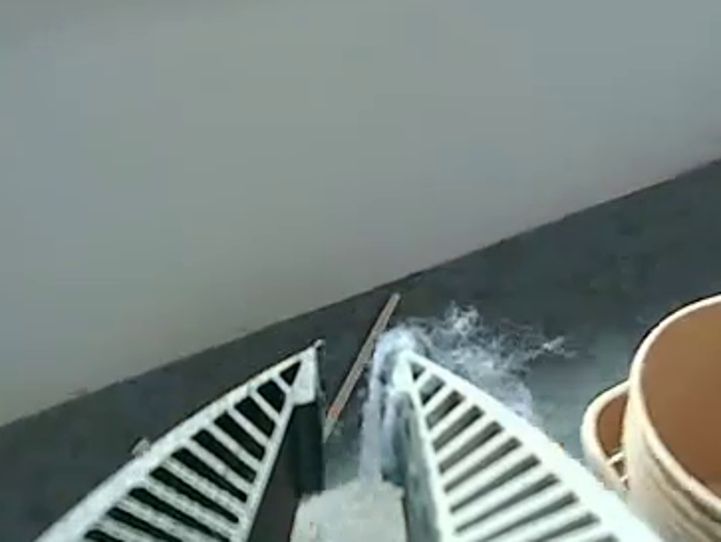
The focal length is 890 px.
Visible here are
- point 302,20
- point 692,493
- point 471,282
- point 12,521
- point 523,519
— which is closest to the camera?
point 523,519

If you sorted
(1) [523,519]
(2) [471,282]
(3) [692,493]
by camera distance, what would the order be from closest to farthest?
(1) [523,519]
(3) [692,493]
(2) [471,282]

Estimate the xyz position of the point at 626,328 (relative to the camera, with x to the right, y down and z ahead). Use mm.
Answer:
(140, 30, 473)

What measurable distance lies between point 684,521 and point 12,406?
1.119 ft

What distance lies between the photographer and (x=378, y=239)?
482 mm

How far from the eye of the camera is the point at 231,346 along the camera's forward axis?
48.5 cm

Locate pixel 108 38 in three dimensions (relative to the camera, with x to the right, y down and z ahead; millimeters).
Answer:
(-97, -89, 342)

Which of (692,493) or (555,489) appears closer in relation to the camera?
(555,489)

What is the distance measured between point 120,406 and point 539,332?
0.724 feet

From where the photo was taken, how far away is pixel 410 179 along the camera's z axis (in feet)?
1.518

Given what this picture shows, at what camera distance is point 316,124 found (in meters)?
0.413

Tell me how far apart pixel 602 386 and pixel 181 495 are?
37.4 centimetres

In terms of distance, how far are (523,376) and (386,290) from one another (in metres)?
0.093

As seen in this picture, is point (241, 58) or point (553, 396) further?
point (553, 396)

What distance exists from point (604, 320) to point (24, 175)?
296 millimetres

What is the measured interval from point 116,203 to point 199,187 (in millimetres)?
38

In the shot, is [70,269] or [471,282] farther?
[471,282]

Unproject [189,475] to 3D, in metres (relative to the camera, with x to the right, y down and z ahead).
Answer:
(-0.020, 0.024, 0.107)

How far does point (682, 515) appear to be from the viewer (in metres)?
0.225

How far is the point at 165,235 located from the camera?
420 millimetres

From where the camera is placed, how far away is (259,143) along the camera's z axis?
407 millimetres

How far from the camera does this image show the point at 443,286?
1.651 ft

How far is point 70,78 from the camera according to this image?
34.6cm
